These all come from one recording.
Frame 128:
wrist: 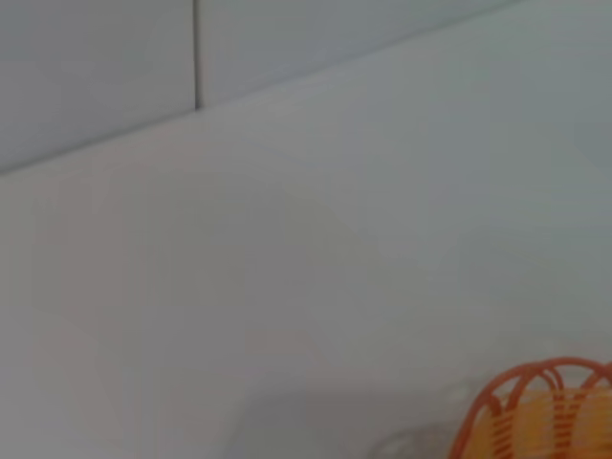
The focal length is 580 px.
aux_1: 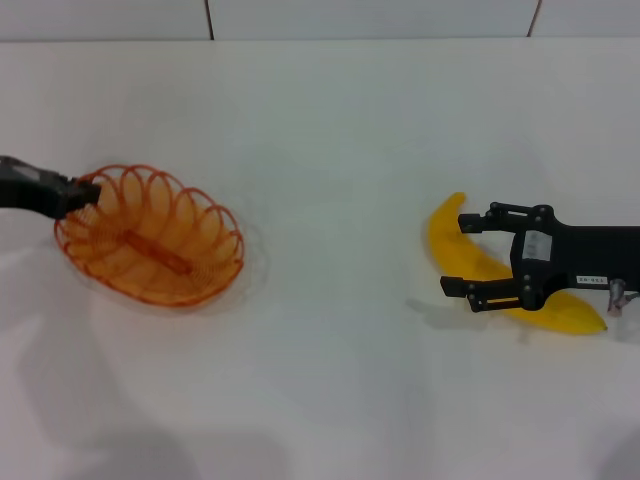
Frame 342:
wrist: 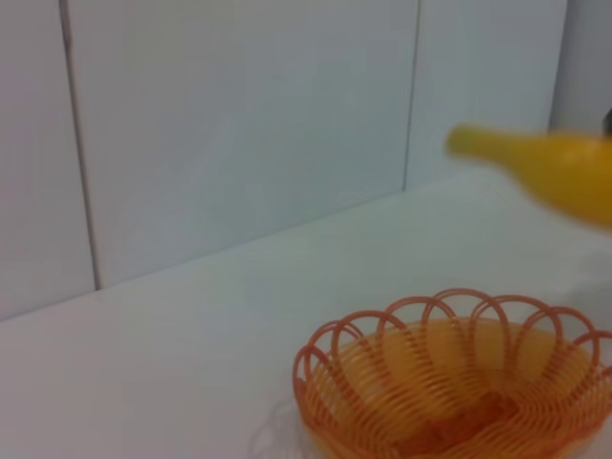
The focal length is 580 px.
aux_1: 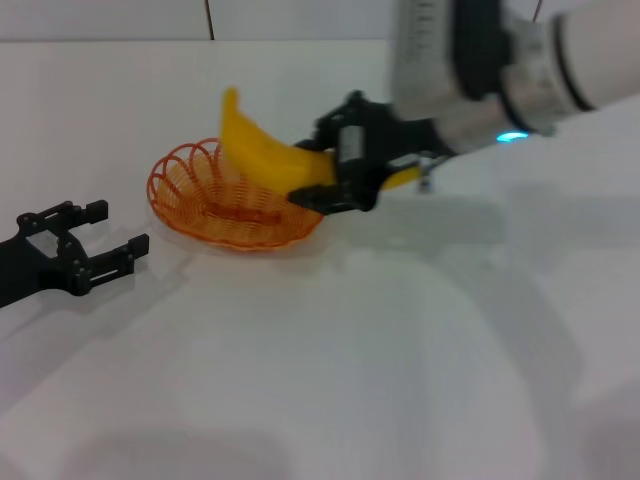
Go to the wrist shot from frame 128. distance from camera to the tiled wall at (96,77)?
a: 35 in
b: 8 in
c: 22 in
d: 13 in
d

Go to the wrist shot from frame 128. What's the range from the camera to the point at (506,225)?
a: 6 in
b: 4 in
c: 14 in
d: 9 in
c

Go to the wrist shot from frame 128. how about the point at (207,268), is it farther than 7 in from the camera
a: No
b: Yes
b

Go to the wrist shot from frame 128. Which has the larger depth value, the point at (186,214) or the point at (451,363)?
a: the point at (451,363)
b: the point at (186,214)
b

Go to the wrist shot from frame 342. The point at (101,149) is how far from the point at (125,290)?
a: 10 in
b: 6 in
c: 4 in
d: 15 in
c

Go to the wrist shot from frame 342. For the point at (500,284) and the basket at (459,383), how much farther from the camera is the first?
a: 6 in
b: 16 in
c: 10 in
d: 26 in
a

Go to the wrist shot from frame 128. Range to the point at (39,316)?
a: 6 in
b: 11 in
b

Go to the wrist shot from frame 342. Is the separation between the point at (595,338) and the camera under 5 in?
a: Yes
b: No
b

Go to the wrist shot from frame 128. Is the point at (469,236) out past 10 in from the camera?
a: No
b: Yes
b

